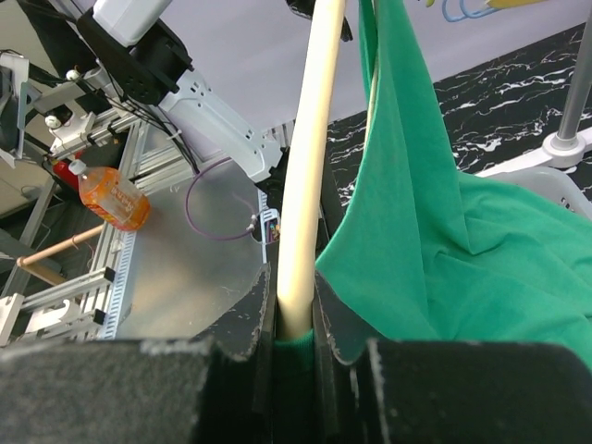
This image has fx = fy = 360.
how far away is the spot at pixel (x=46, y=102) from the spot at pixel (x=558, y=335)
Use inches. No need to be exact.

about 40in

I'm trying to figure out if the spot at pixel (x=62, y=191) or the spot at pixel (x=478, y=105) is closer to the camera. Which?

the spot at pixel (x=478, y=105)

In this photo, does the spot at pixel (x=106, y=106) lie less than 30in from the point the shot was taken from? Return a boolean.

false

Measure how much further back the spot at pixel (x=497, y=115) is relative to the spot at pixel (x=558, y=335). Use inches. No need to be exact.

about 15in

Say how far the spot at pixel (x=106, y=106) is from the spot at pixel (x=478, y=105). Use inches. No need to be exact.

about 50in

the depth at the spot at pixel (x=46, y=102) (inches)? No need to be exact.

about 32in

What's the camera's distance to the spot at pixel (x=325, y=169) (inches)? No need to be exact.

about 30in

